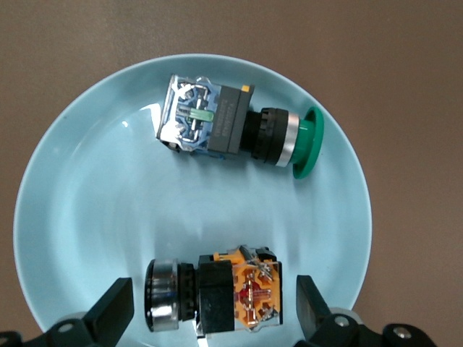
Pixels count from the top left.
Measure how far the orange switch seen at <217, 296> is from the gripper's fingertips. 2.9 centimeters from the fingertips.
